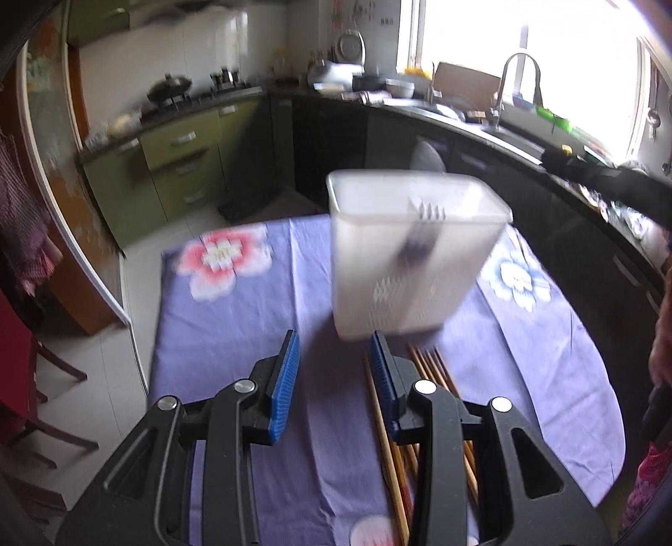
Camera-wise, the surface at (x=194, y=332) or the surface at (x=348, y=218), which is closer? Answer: The surface at (x=348, y=218)
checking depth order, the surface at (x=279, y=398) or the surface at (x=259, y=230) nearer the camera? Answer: The surface at (x=279, y=398)
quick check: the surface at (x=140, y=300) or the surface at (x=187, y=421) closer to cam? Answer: The surface at (x=187, y=421)
